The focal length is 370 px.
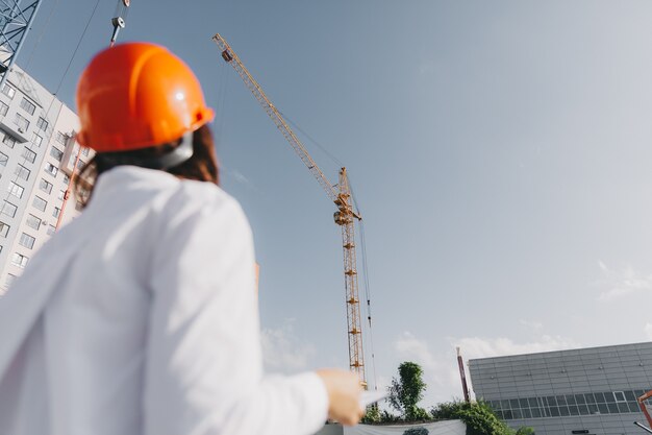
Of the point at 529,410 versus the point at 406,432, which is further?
the point at 529,410

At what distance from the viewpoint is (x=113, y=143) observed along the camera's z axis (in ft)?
2.89

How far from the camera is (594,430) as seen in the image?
35156mm

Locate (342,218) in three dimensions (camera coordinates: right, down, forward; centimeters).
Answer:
(220, 14, 5009)

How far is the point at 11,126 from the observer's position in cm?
3172

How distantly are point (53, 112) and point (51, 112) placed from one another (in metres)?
0.29

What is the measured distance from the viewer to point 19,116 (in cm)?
3319

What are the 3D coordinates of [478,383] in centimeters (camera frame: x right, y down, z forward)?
(1724, 1871, 4153)

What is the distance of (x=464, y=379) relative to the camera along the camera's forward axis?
38.9 m

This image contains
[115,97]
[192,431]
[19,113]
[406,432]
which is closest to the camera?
[192,431]

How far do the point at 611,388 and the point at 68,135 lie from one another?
61.8 metres

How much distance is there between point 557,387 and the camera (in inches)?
1515

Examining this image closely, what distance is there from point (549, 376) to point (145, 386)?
48.7m

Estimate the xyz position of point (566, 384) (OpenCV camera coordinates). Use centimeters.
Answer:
(2512, 1744, 3847)

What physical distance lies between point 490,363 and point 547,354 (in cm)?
614

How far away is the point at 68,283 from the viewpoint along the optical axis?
63 cm

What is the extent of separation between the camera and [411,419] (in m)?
28.4

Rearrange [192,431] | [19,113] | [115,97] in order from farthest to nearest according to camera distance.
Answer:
[19,113]
[115,97]
[192,431]

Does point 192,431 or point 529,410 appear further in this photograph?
point 529,410

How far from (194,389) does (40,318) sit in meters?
0.37

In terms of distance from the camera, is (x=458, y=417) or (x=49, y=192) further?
(x=49, y=192)

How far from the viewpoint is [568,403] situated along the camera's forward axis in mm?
37406

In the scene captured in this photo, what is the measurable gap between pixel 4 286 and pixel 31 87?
1852 cm
